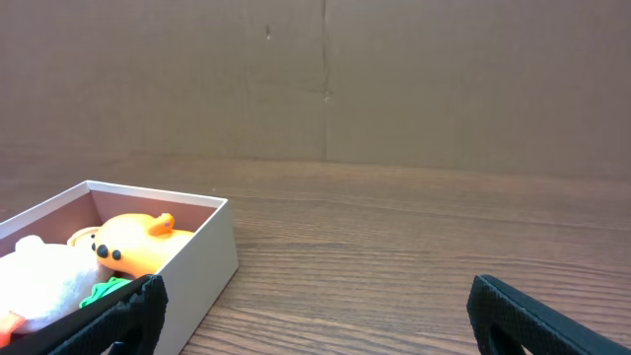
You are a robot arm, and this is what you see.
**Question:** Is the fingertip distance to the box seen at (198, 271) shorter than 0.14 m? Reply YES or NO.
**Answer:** NO

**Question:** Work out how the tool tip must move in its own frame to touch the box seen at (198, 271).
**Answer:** left: 0.104 m, down: 0.127 m and forward: 0.154 m

